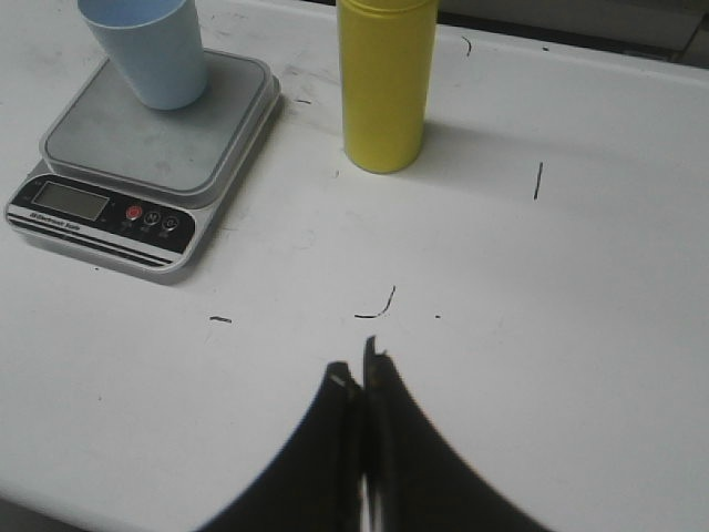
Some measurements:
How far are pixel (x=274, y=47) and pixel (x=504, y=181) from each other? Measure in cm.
approx. 25.2 cm
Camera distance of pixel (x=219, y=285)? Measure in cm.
approx. 38.6 cm
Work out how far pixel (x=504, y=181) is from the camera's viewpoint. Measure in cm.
approx. 43.1 cm
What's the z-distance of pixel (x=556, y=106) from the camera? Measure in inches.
approx. 18.5 in
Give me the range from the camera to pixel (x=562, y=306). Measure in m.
approx. 0.373 m
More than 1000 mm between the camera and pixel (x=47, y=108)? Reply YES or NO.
NO
